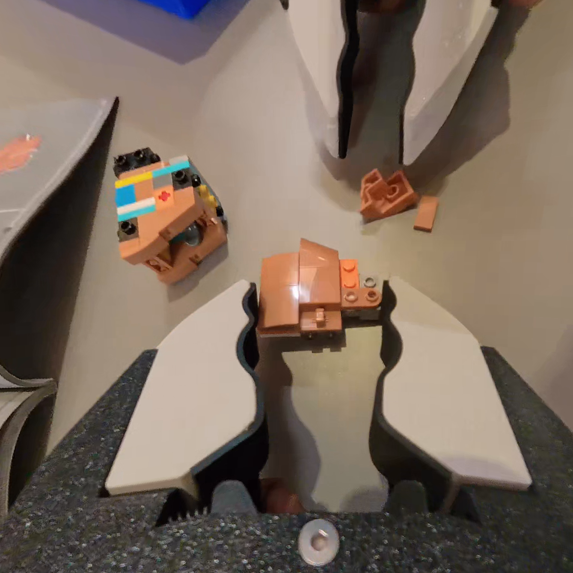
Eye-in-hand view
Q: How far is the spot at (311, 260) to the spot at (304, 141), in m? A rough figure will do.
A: 0.08 m
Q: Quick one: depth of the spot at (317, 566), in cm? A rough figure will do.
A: 5 cm
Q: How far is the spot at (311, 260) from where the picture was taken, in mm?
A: 136 mm
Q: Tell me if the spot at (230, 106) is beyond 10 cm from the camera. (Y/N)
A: Y
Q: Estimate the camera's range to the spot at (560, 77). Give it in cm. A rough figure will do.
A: 16 cm
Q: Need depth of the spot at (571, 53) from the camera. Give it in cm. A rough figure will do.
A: 16 cm
